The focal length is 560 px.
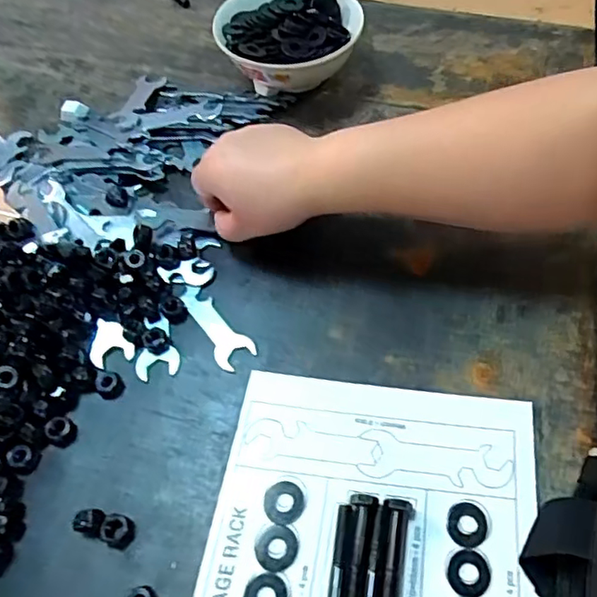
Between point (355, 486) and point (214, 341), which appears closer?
point (355, 486)

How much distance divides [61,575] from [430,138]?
13.42 inches

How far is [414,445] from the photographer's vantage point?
14.23 inches

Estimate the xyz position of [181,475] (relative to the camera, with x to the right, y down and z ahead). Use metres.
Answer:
(-0.072, 0.111, 0.374)

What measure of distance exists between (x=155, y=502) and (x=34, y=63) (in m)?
0.48

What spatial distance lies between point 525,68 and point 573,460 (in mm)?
410

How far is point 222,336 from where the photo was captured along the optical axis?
1.387 ft

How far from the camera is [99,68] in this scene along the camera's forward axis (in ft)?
1.97

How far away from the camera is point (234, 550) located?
0.34 m

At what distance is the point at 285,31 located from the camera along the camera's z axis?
514mm

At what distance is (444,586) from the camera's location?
0.32 m

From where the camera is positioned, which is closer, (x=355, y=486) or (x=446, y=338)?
(x=355, y=486)

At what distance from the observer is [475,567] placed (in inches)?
12.56

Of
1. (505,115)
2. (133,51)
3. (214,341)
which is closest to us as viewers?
(505,115)

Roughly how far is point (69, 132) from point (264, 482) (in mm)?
380

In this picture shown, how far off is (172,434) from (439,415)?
17.7 cm

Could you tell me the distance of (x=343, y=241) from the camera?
44.9 centimetres

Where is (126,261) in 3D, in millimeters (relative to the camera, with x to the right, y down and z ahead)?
(-125, -29, 431)

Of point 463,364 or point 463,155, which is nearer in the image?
point 463,155

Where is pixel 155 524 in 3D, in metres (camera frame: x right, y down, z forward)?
(-0.084, 0.135, 0.360)

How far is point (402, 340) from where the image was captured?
1.331ft

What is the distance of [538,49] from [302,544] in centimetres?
53.4

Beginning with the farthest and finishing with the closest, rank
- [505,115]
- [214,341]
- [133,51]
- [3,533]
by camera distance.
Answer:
[133,51], [214,341], [3,533], [505,115]
